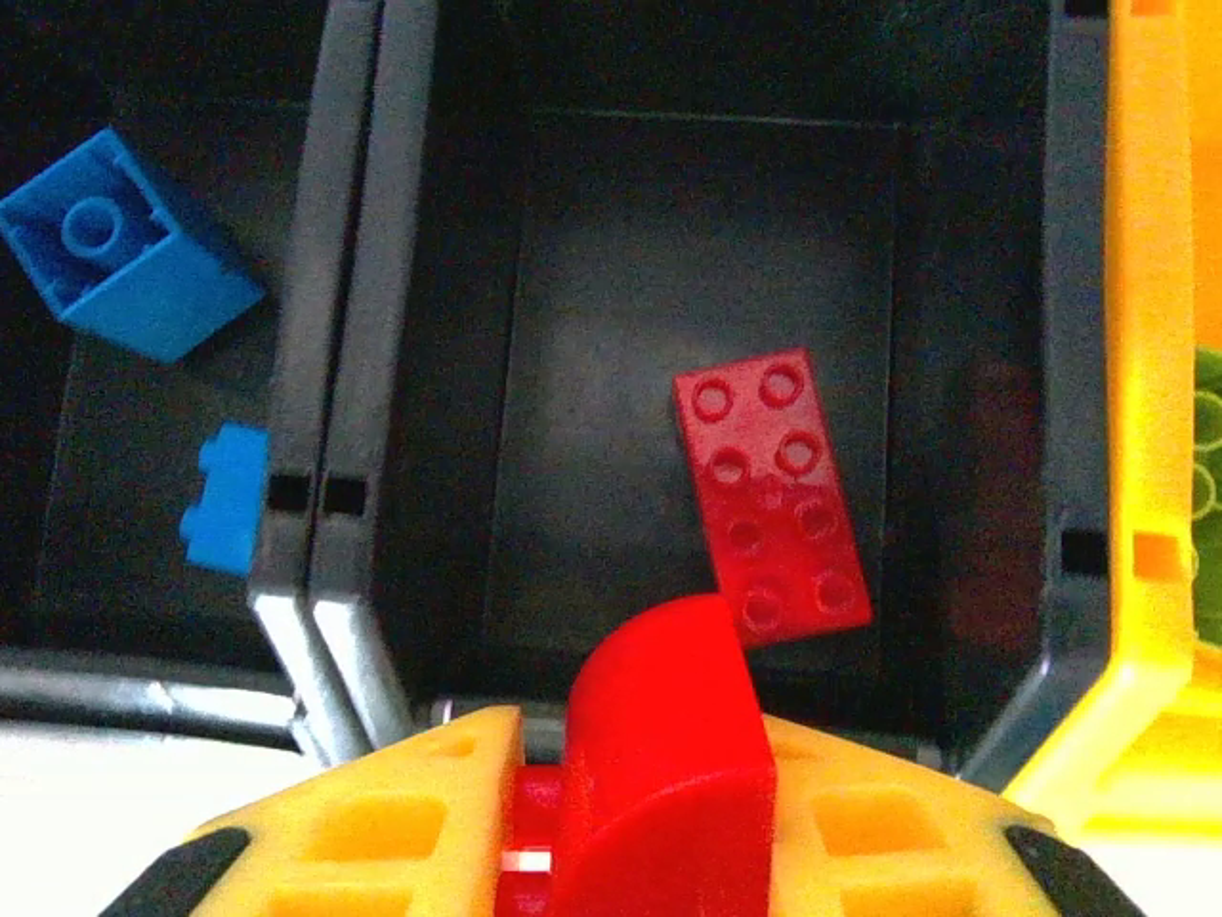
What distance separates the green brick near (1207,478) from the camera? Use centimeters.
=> 16.0 centimeters
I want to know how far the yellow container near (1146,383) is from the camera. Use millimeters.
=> 110 millimeters
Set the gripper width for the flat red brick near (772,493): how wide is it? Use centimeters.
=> 3.2 centimeters
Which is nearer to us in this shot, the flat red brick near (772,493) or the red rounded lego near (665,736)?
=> The red rounded lego
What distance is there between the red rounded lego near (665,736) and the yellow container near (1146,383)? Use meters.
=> 0.095 meters
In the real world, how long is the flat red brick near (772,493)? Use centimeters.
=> 6.3 centimeters
